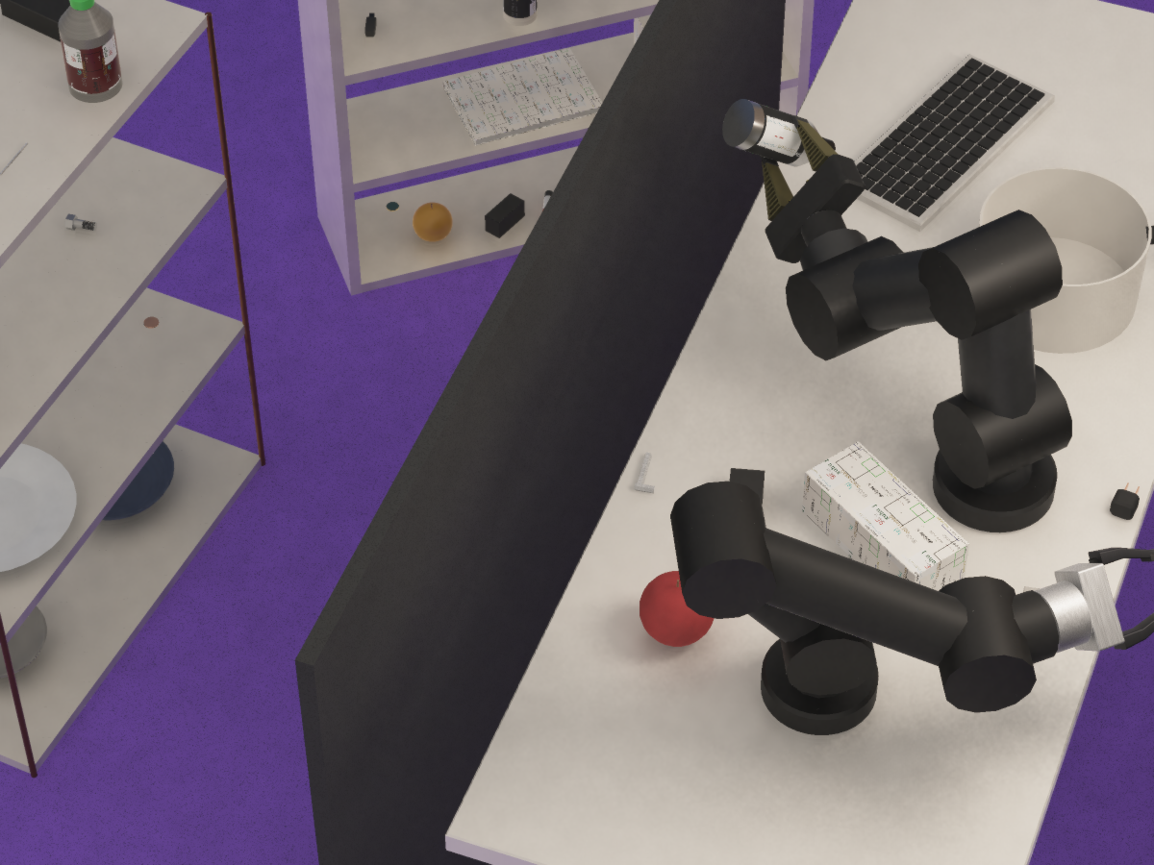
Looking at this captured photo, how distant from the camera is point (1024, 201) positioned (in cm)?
370.3

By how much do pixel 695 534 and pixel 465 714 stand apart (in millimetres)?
655

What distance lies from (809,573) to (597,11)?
1760mm

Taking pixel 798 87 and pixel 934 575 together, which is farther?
pixel 798 87

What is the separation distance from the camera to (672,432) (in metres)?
3.549

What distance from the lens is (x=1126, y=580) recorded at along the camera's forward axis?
4491mm

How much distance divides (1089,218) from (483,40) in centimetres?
121.2

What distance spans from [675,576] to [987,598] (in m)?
0.364

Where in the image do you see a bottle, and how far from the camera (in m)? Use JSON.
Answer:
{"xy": [765, 133], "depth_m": 3.555}

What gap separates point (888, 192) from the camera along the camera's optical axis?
149.19 inches

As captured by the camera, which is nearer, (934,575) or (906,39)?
(934,575)

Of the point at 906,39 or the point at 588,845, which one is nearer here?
the point at 588,845

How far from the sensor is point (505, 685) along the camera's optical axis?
3.779 m

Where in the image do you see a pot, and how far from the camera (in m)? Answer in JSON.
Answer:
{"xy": [1088, 249], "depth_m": 3.740}

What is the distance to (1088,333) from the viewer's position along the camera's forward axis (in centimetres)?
360.9

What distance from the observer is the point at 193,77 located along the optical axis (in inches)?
206.16

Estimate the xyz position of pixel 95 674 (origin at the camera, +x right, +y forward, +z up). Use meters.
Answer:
(-0.680, 4.364, -0.342)

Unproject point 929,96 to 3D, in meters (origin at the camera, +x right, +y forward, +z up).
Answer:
(0.446, 3.911, 0.425)

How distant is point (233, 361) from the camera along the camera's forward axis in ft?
15.723
